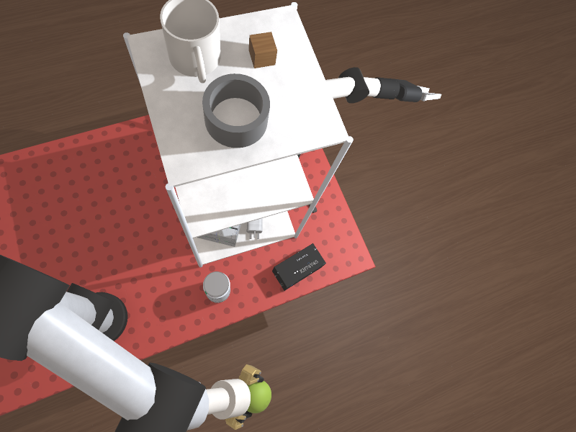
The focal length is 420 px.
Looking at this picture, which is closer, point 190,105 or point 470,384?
point 190,105

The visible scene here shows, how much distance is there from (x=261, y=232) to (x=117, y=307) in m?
0.43

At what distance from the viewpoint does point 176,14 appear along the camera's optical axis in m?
0.64

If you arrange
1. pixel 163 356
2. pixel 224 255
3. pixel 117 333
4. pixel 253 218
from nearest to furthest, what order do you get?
pixel 253 218 → pixel 117 333 → pixel 224 255 → pixel 163 356

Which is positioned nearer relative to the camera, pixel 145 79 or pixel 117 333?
pixel 145 79

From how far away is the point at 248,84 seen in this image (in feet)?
2.05

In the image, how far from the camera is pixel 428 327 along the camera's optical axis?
1.93 meters

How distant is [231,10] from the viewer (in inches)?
91.02

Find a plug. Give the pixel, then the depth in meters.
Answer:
[255, 227], 1.199 meters

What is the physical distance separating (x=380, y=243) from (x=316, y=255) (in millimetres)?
926

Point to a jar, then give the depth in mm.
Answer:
(217, 286), 1047 mm

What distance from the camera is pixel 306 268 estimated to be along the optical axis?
45.37 inches

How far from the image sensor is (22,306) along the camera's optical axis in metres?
0.55

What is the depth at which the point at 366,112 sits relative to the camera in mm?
2224

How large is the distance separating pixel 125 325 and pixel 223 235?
344 millimetres

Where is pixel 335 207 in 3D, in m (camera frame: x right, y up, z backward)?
(0.145, 0.025, -1.290)

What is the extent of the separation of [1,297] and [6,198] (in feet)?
2.55

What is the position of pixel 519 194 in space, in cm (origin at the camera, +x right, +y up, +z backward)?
(119.5, 11.3, -219.1)

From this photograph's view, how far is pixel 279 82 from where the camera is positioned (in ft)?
2.24

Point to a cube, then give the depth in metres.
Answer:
(263,50), 0.656 metres
